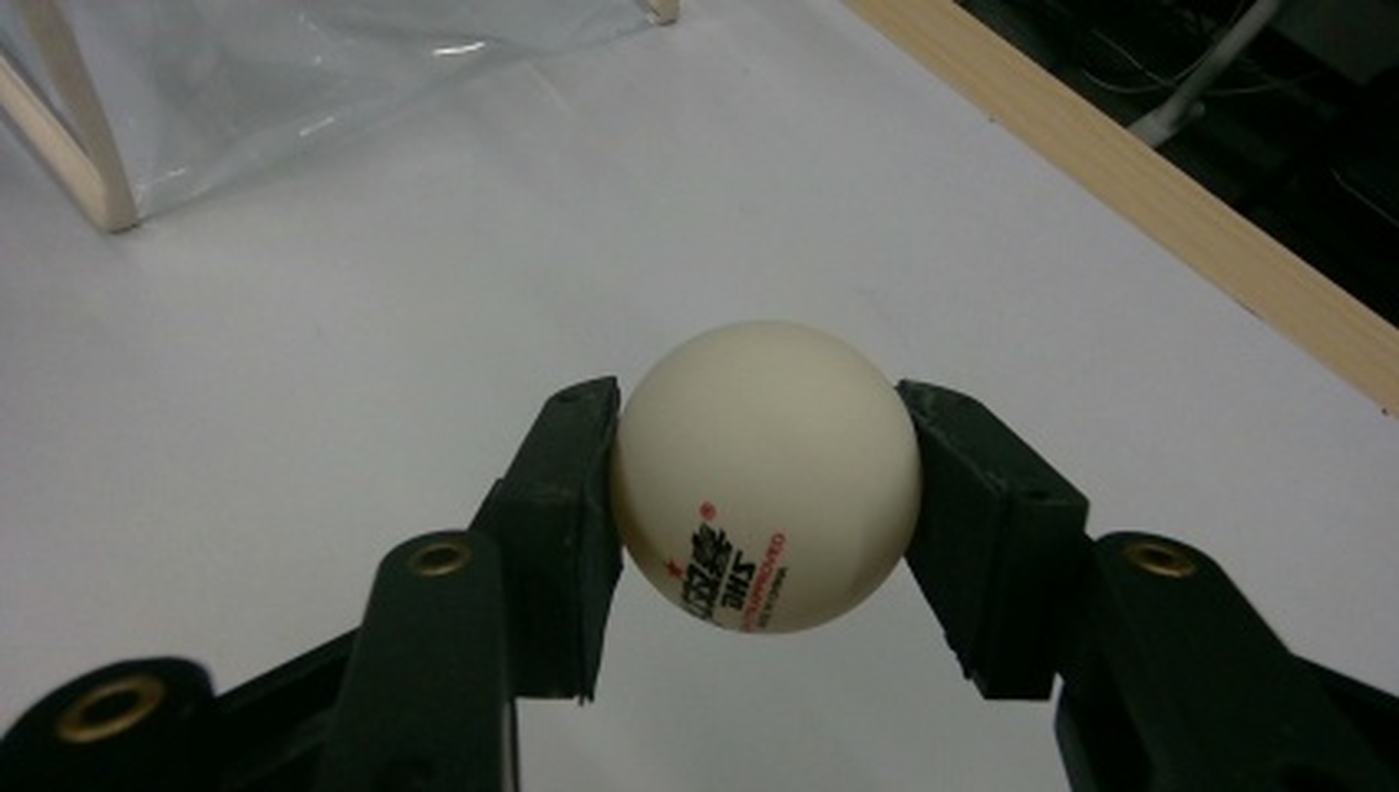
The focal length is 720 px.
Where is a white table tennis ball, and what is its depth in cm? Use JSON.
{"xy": [763, 453], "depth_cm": 7.4}
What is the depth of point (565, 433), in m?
0.084
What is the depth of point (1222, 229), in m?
0.359
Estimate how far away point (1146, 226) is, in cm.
35.0
